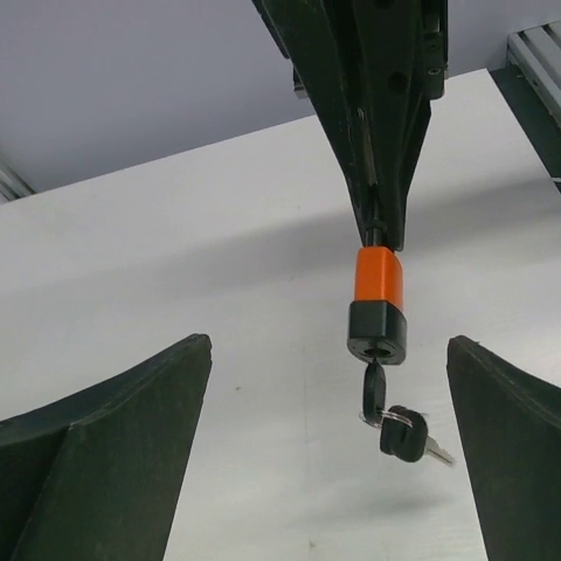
How far does the small key at 407,441 sit to either side of the jaws?
a. 33 mm left b. 33 mm right
b
How far off is the small key at 407,441 from whoever took this picture?
a. 192 mm b. 316 mm
a
